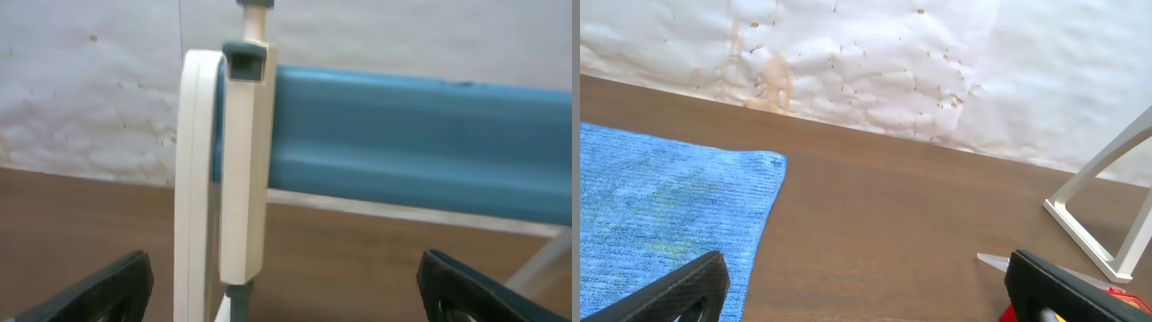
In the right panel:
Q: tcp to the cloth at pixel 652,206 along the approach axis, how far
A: Approx. 17.5 centimeters.
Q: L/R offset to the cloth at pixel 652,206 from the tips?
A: Maybe 24.0 centimeters to the left.
